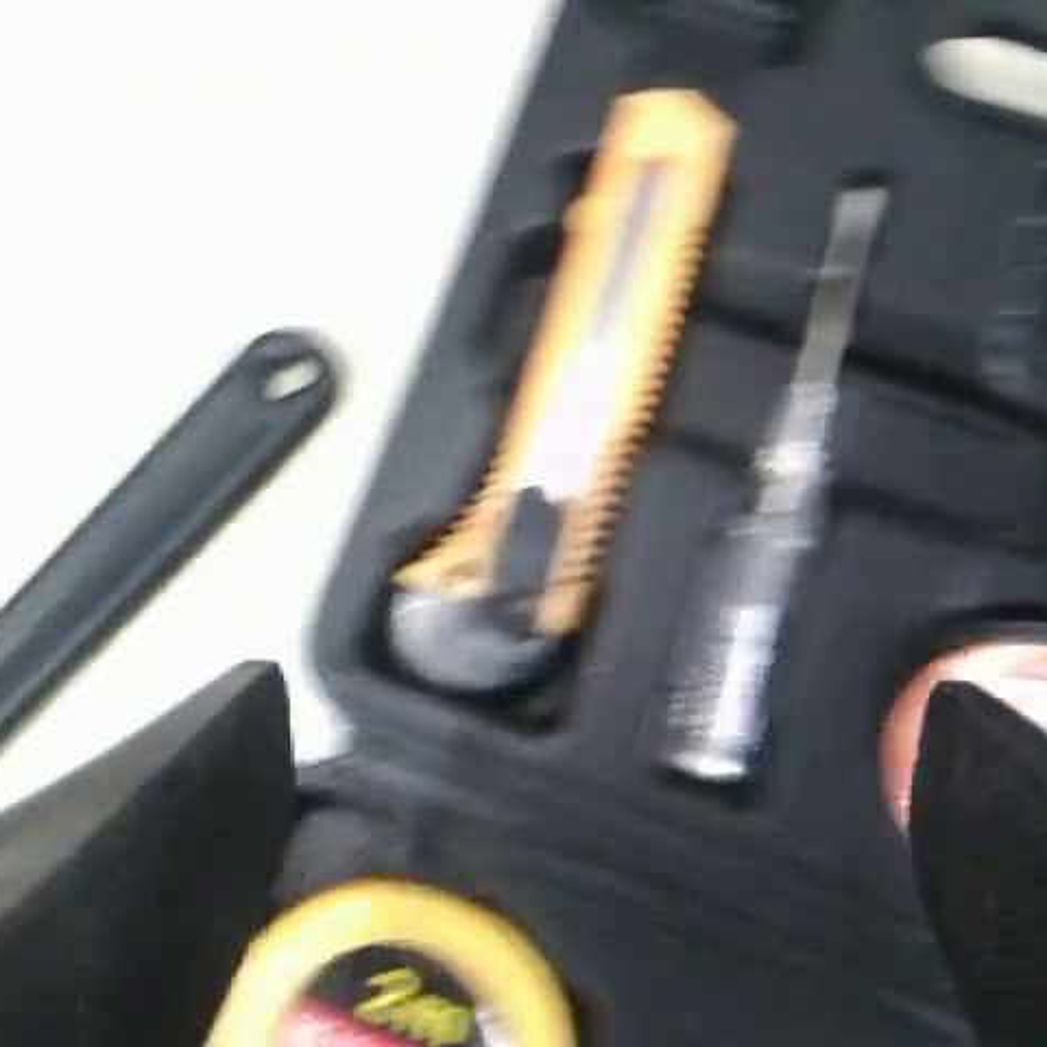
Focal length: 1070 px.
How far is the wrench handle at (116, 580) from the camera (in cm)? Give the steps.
Real size ≈ 2.3 cm
Opposite edges: (70, 536), (143, 606)
Size in the image = √((143 - 70)² + (606 - 536)²) = 101 px
Distance = focal length × real size / size in the image = 1070 × 2.3 / 101 = 24.4 cm
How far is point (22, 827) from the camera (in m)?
0.08
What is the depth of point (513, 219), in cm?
24.6
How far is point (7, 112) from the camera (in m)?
0.28
